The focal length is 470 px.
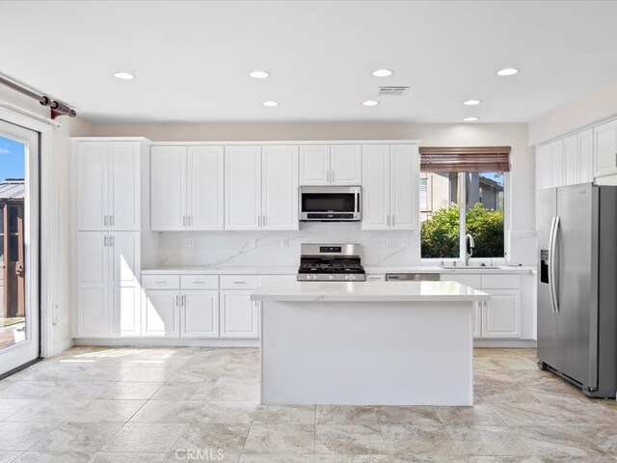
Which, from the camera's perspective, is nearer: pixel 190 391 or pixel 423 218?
pixel 190 391

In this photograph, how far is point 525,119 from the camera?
17.5 feet

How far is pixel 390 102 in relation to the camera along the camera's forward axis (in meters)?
4.62

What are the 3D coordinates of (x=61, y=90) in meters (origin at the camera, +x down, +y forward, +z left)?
(-1.26, 4.24, 2.21)

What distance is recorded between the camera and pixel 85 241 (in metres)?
5.09

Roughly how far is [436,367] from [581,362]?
1.25 m

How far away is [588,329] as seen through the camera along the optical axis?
3.64 meters

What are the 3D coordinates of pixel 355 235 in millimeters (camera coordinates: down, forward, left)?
(51, 5602, -553)

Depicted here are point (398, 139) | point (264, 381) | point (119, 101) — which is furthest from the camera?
point (398, 139)

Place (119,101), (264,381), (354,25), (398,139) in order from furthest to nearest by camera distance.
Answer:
(398,139) → (119,101) → (264,381) → (354,25)

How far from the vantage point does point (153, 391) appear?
148 inches

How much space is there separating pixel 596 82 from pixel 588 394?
8.27 feet

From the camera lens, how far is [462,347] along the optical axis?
3377 mm

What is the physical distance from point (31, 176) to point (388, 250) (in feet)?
12.6

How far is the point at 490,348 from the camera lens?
203 inches

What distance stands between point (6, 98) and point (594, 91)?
16.8ft

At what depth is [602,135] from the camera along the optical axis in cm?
418

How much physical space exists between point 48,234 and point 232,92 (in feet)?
7.67

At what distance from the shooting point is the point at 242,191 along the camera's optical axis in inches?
210

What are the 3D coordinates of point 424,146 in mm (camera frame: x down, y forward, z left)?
(-1010, 5605, -1375)

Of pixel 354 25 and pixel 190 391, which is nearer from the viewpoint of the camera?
pixel 354 25

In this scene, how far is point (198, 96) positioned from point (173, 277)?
193 cm

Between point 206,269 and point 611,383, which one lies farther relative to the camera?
point 206,269
